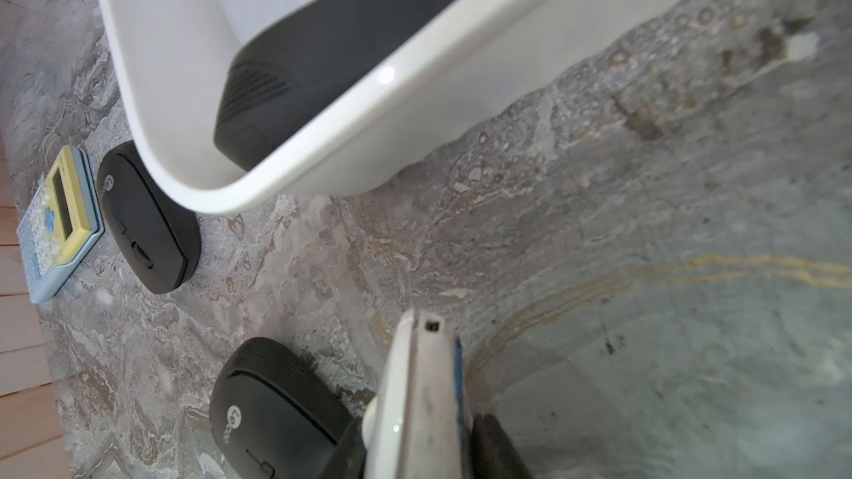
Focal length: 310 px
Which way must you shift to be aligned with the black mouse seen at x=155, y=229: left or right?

Left.

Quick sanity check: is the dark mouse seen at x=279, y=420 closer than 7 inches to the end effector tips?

Yep.

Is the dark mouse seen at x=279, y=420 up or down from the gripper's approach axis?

Down.

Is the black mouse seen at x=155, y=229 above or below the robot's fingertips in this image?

Above.

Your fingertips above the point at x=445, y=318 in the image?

Nope.

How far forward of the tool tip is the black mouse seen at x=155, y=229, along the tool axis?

About 4.1 inches.

